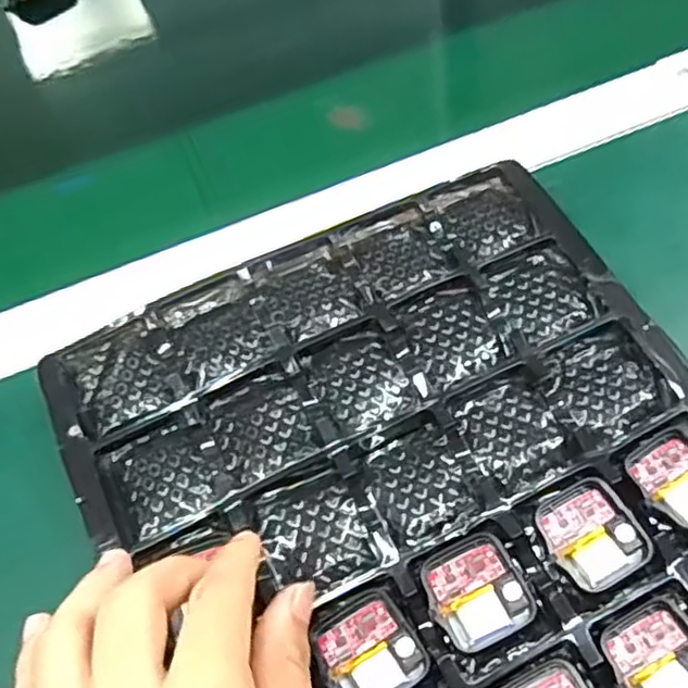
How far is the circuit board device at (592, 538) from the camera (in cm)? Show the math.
Edges: (548, 497), (617, 584)
Real size ≈ 4.5 cm
Apparent size = √((617 − 548)² + (584 − 497)²) = 111 px
Focal length ≈ 710 px
Depth = focal length × real size / apparent size = 710 × 4.5 / 111 = 28.8 cm
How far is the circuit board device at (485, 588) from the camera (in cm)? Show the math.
Edges: (455, 548), (501, 641)
Real size ≈ 4.1 cm
Apparent size = √((501 − 455)² + (641 − 548)²) = 104 px
Depth = focal length × real size / apparent size = 710 × 4.1 / 104 = 28.0 cm
